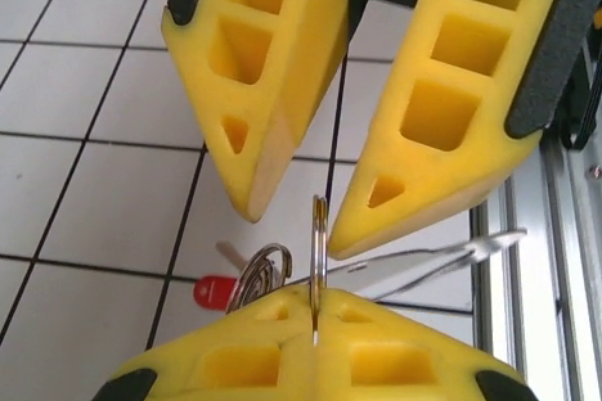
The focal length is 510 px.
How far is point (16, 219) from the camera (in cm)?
37.4
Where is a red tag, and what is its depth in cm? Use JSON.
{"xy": [212, 291], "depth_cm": 33.2}
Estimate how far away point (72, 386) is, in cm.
30.9
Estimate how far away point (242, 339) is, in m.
0.072
